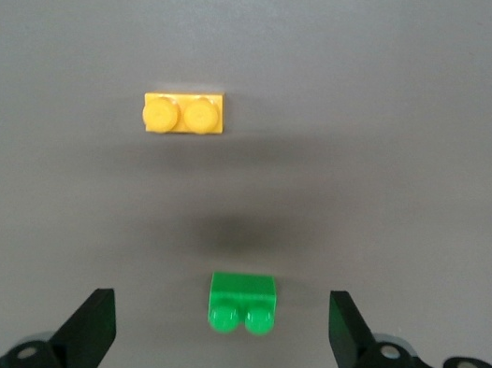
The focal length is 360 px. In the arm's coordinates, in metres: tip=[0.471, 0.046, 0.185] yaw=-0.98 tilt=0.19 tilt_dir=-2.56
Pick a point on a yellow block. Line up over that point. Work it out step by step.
Yellow block: at (183, 113)
Where the gripper would land: (235, 172)
Offset right in the image ≈ -0.038 m
Offset up in the image ≈ 0.063 m
Image right, in the arm's axes = (cos(yaw), sin(yaw)) = (cos(-0.98), sin(-0.98)) = (0.557, -0.830)
Image up, in the arm's axes = (-sin(yaw), cos(yaw)) = (0.830, 0.557)
Move = offset right · image right + offset up · image up = -0.038 · (0.557, -0.830) + 0.063 · (0.830, 0.557) = (0.031, 0.067) m
Target = tip + move = (0.471, 0.046) + (0.031, 0.067) = (0.502, 0.113) m
Distance to move = √(0.031² + 0.067²) = 0.074 m
Already lined up (within 0.02 m)? 0.074 ≥ 0.02, so no
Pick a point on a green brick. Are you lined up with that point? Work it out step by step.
Green brick: at (241, 303)
Where the gripper would land: (235, 172)
Offset right in the image ≈ 0.004 m
Offset up in the image ≈ -0.113 m
Image right, in the arm's axes = (cos(yaw), sin(yaw)) = (cos(-0.98), sin(-0.98)) = (0.557, -0.830)
Image up, in the arm's axes = (-sin(yaw), cos(yaw)) = (0.830, 0.557)
Move = offset right · image right + offset up · image up = 0.004 · (0.557, -0.830) + (-0.113) · (0.830, 0.557) = (-0.092, -0.066) m
Target = tip + move = (0.471, 0.046) + (-0.092, -0.066) = (0.379, -0.020) m
Distance to move = √((-0.092)² + (-0.066)²) = 0.113 m
Lined up (within 0.02 m)? 0.113 ≥ 0.02, so no
